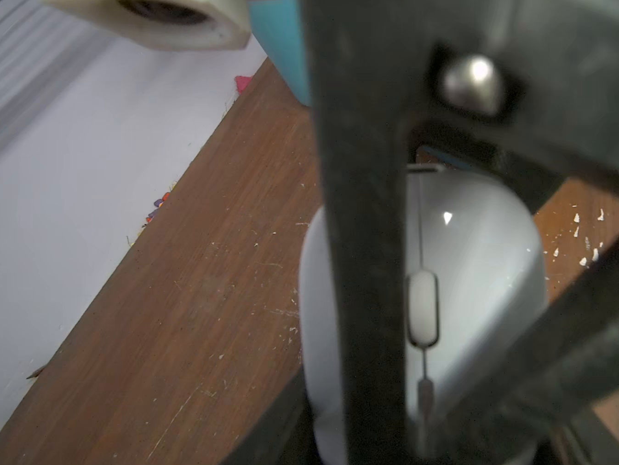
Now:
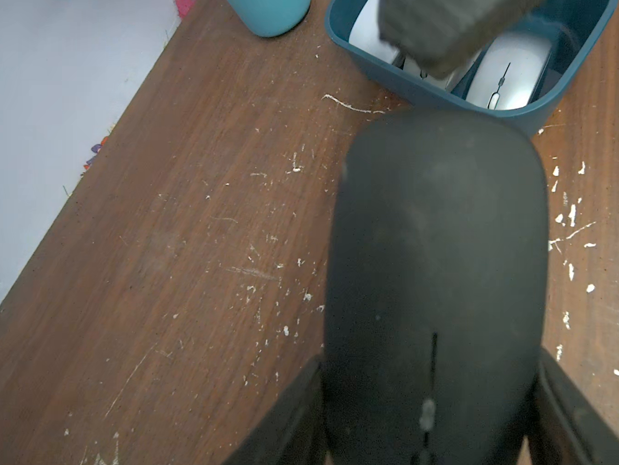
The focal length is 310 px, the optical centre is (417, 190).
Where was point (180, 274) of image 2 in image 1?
[227, 316]
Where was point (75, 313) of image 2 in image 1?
[128, 354]
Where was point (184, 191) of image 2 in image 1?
[234, 240]
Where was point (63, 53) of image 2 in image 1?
[145, 123]
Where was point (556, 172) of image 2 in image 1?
[577, 219]
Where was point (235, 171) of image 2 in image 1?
[281, 221]
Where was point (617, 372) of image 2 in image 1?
out of view
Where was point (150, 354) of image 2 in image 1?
[195, 394]
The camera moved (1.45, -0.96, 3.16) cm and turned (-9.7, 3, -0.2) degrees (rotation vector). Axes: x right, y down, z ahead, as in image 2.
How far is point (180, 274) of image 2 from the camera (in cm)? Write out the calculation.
In image 1: (227, 316)
Lens distortion: small, but non-square pixels can throw off triangulation
Estimated depth: about 32.1 cm
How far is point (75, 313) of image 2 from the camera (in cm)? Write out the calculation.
In image 1: (128, 354)
Lens distortion: small, but non-square pixels can throw off triangulation
Estimated depth: about 33.7 cm
